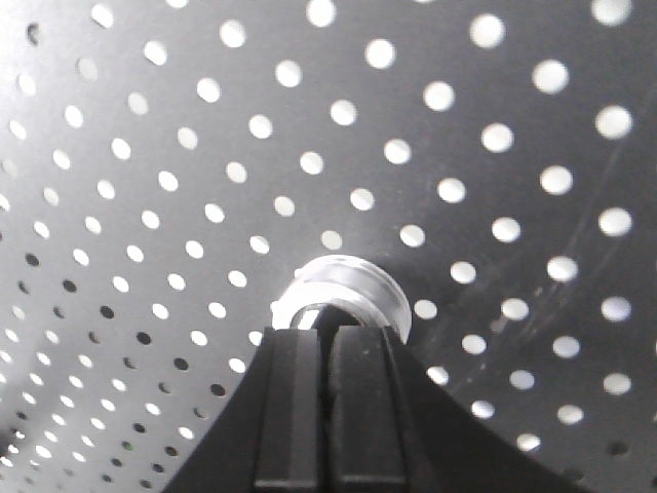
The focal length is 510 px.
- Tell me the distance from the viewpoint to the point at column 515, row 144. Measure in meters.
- The range from the camera to the point at column 515, row 144 is 0.123 meters.
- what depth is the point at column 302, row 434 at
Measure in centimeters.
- From the lens, the point at column 302, row 434 is about 7.6 centimeters away.
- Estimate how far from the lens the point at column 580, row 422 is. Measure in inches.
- Seen from the camera, the point at column 580, row 422 lies at a depth of 5.8 inches.
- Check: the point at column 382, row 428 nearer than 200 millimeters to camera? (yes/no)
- Yes.
